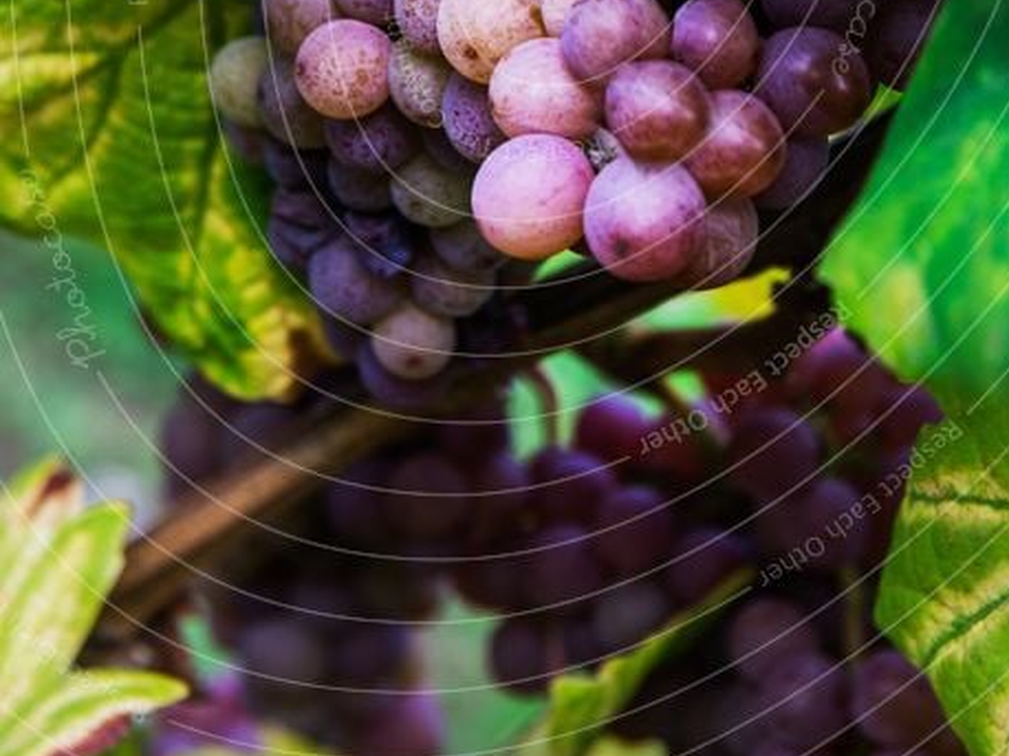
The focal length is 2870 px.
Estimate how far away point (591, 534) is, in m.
0.48
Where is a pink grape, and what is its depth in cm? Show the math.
Location: (644, 219)
Opposite edges: (617, 157), (670, 278)
Apparent span = √((670 − 617)² + (278 − 157)²) = 132 px
Physical span ≈ 1.6 cm
Distance = focal length × physical span / apparent span = 2870 × 1.6 / 132 = 34.8 cm
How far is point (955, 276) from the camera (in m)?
0.35
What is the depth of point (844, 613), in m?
0.45
